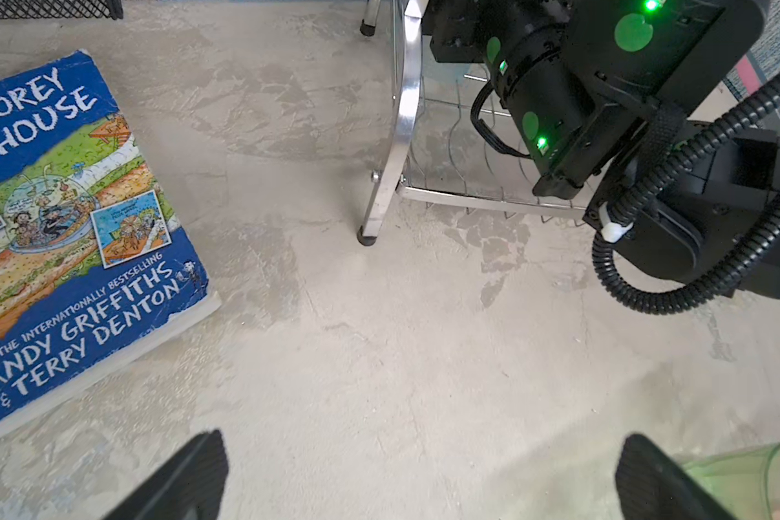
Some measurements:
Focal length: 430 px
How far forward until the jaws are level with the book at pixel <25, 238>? 0.164 metres
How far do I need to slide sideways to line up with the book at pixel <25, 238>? 0.231 metres left
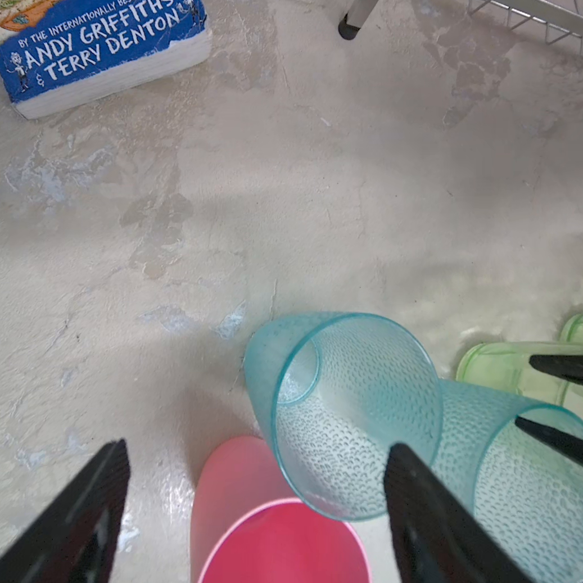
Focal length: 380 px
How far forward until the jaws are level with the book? 0.208 metres
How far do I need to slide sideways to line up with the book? 0.100 metres left
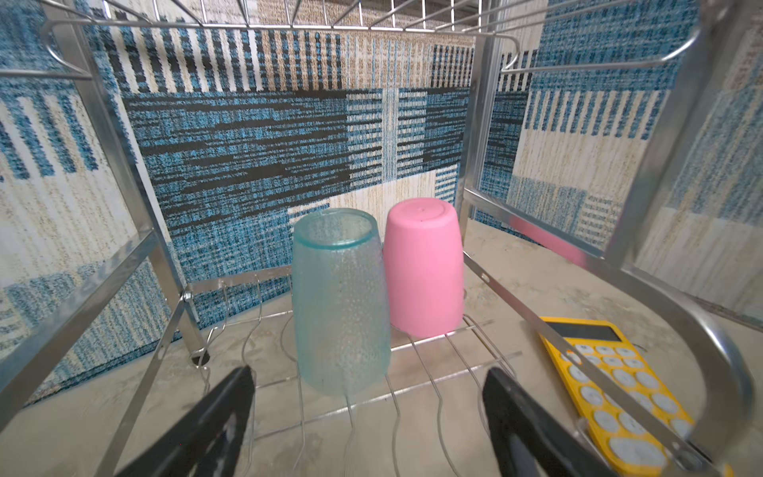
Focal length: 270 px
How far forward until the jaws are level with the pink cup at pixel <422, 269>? 0.122 metres
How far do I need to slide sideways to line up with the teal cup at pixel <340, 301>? 0.015 metres left
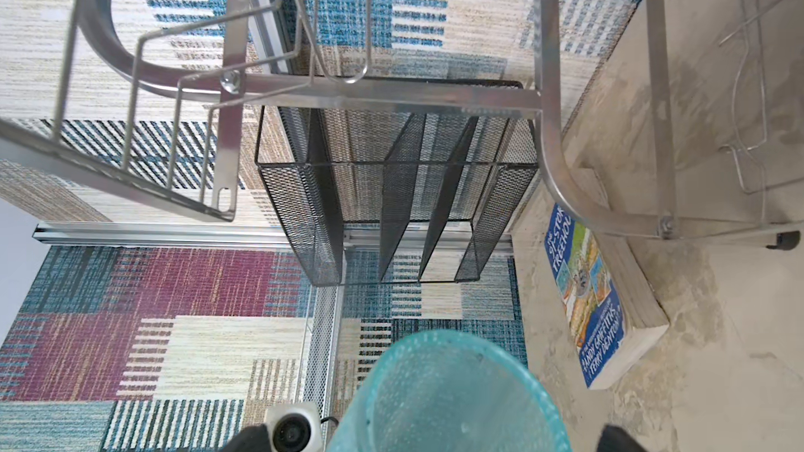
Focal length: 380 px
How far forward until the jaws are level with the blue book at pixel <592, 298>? 0.263 metres
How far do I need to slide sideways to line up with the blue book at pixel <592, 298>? 0.172 metres right
